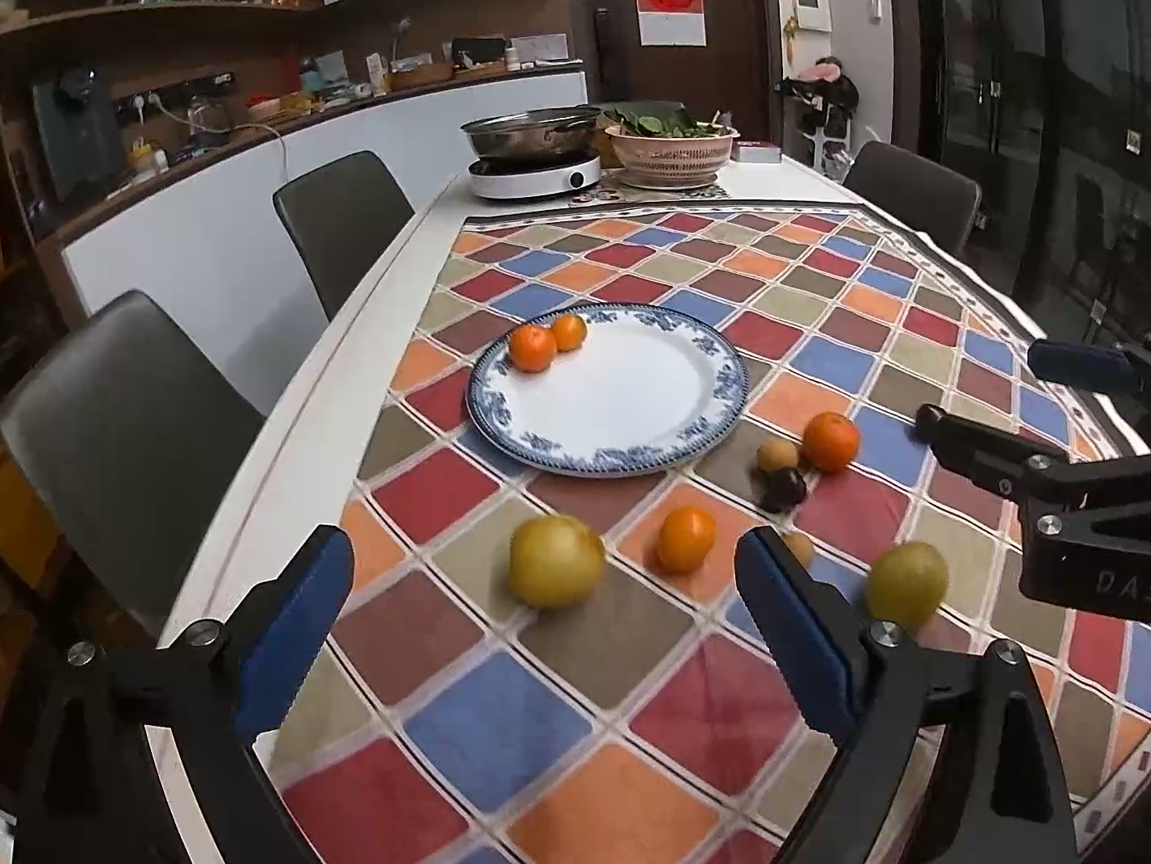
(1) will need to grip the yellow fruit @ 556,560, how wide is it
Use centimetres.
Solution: Close to 4.8 centimetres.
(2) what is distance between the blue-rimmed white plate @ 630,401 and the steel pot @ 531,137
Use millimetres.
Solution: Close to 595 millimetres.
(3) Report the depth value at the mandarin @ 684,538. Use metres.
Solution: About 0.242 metres.
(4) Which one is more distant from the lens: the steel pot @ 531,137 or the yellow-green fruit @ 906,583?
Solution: Probably the steel pot.
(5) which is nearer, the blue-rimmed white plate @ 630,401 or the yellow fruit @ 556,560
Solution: The yellow fruit is closer to the camera.
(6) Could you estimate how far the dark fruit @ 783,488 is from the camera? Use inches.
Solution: Its depth is about 10.3 inches.
